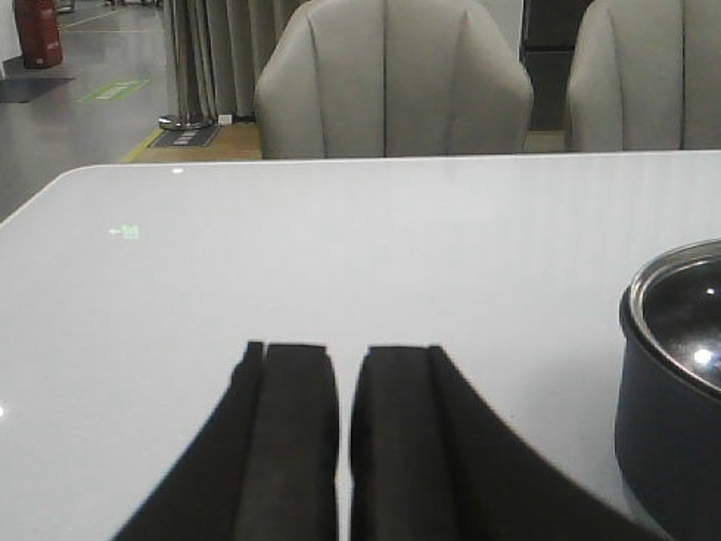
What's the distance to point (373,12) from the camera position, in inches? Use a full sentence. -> The distance between the lens and point (373,12) is 49.8 inches.
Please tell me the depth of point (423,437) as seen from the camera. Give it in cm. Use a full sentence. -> Along the camera's viewing axis, point (423,437) is 9.2 centimeters out.
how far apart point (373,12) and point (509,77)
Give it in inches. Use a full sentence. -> Point (373,12) and point (509,77) sit about 10.9 inches from each other.
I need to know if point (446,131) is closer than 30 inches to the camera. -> No.
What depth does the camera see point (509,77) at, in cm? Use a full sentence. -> Point (509,77) appears at a camera distance of 118.2 centimeters.
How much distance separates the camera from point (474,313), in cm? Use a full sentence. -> The distance from the camera to point (474,313) is 52.7 centimeters.
